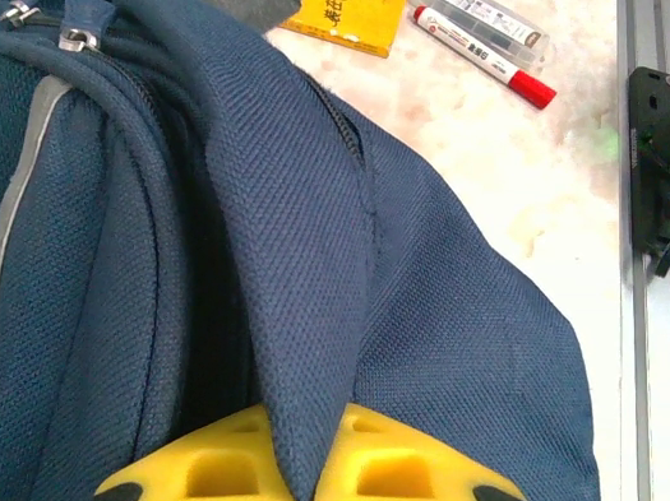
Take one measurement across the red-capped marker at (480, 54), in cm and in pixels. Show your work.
Real size ≈ 14.4 cm
Opposite edges: (415, 10), (549, 101)
Apparent size = sqrt((549 - 415)^2 + (101 - 10)^2) = 162 px
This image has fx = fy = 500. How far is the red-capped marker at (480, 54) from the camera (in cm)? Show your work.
Depth = focal length * real size / apparent size = 500 * 14.4 / 162 = 44.4 cm
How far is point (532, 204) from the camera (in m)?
0.380
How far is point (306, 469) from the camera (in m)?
0.064
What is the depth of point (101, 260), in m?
0.089
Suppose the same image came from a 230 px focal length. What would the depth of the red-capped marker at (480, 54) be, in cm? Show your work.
Depth = focal length * real size / apparent size = 230 * 14.4 / 162 = 20.4 cm
